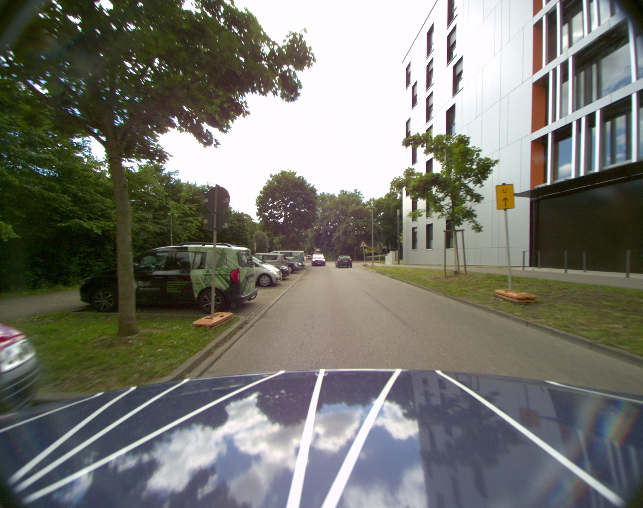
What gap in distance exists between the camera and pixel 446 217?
384 inches

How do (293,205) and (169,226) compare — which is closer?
(169,226)

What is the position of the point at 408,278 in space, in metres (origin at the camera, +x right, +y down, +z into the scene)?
(4.37, 1.13, 11.51)

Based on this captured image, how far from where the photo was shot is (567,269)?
8609 millimetres

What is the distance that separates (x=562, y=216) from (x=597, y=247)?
187 centimetres

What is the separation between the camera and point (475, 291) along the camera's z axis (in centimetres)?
730

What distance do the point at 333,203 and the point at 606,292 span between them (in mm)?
53581

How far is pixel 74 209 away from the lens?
31.1 feet

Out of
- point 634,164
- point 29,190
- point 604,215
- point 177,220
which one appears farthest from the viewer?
point 177,220

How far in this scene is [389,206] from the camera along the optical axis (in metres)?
54.6

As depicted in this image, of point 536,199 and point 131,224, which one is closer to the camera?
point 536,199

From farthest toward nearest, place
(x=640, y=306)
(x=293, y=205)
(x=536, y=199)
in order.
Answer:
(x=293, y=205) > (x=536, y=199) > (x=640, y=306)

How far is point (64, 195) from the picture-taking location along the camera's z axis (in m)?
9.21

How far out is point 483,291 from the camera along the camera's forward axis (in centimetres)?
704

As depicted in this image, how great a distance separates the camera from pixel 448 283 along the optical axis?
8.89m

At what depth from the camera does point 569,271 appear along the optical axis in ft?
30.0

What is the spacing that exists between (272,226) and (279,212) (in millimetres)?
4238

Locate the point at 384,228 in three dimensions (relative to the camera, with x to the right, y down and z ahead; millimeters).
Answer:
(15300, -6890, 56125)

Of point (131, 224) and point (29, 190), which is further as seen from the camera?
point (131, 224)

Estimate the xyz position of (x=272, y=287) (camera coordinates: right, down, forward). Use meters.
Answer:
(-2.52, 1.56, 11.28)

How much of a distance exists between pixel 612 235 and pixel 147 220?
21821 millimetres

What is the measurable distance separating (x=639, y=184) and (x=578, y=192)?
167 centimetres

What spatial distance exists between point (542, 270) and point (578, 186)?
11.9ft
